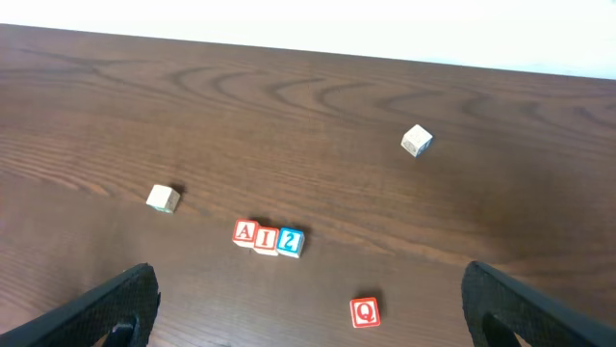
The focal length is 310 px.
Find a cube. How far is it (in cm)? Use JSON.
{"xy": [364, 308], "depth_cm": 36.4}
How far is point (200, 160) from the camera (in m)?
0.512
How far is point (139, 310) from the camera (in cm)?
8.6
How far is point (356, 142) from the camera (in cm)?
49.8
